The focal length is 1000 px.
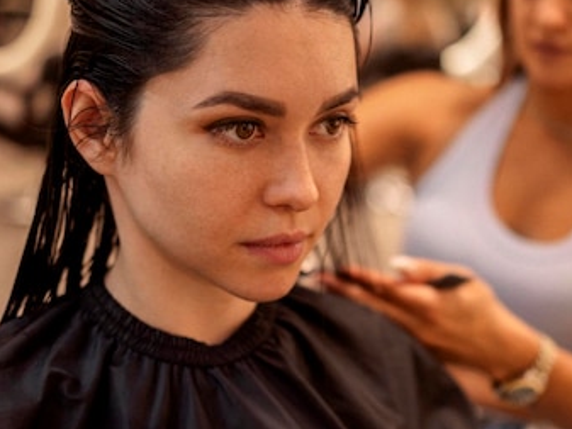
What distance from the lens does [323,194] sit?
773mm

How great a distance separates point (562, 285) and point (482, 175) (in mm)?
189

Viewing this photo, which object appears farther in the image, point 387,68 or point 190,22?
point 387,68

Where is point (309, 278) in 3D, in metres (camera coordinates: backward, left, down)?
(-1.04, -0.02, 0.07)

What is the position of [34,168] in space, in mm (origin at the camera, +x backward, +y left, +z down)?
(-4935, 1208, -222)

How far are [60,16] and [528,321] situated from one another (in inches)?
159

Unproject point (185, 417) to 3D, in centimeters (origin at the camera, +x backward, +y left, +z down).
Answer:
(-80, 8, 16)

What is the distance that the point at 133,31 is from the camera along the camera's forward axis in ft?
2.39

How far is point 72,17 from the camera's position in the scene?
788 millimetres

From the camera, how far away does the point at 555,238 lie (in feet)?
4.11

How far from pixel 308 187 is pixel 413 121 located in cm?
69

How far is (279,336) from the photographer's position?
910 millimetres

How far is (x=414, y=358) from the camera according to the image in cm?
99

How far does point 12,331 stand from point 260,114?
0.27 metres

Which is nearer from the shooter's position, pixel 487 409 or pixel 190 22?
pixel 190 22

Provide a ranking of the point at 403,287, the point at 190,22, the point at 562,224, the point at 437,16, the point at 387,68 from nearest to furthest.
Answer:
the point at 190,22, the point at 403,287, the point at 562,224, the point at 387,68, the point at 437,16

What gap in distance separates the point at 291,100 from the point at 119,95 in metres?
0.13

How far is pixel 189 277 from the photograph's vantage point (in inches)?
32.1

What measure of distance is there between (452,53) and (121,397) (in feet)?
18.8

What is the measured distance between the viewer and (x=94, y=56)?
0.76 m

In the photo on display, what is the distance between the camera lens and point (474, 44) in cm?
635

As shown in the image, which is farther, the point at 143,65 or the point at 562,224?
the point at 562,224

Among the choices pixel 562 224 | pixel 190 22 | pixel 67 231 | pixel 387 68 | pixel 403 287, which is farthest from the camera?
pixel 387 68
